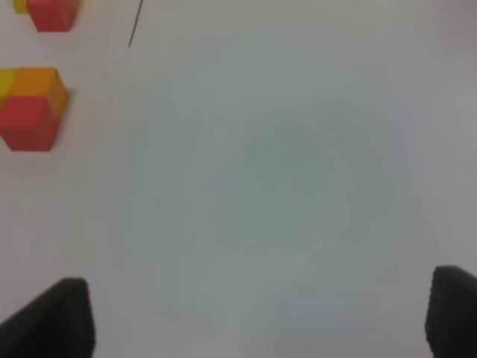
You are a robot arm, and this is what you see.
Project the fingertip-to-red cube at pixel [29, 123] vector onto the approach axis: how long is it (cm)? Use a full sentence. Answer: Projected onto the approach axis, the distance from the fingertips to the red cube at pixel [29, 123] comes to 33.4 centimetres.
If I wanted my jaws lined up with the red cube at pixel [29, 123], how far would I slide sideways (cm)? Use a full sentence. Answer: The horizontal offset in the image from the tool tip to the red cube at pixel [29, 123] is 19.5 centimetres left.
